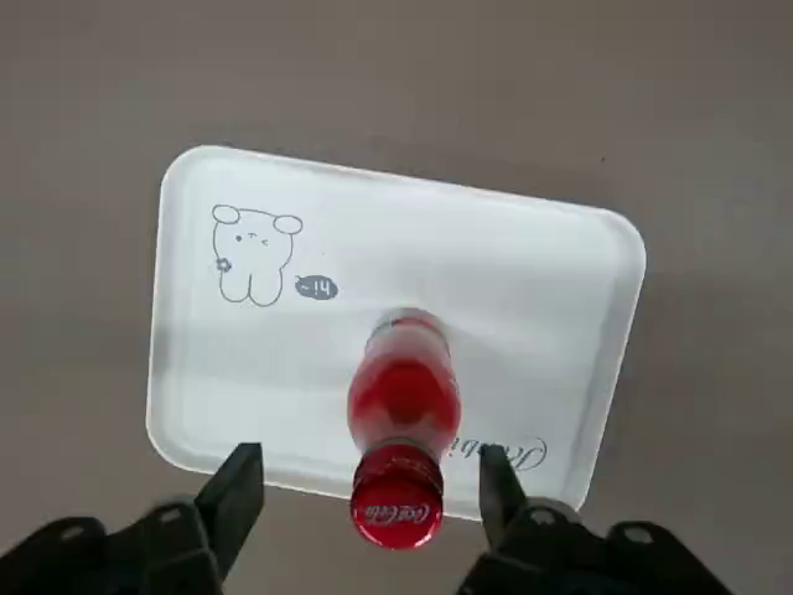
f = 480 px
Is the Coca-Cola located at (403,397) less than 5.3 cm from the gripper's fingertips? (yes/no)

yes

